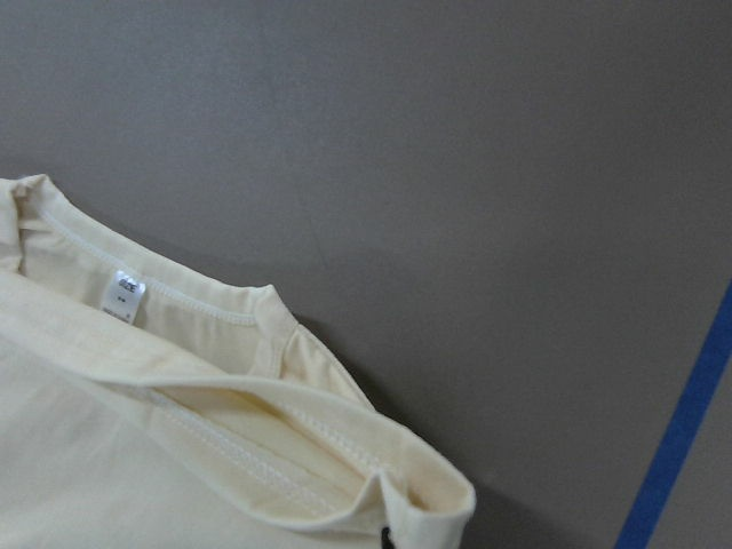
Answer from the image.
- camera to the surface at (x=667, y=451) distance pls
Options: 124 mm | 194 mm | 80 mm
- 194 mm
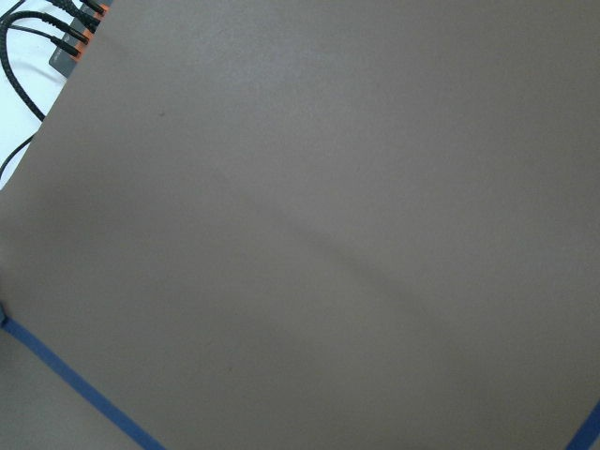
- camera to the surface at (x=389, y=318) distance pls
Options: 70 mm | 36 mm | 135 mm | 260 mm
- 260 mm
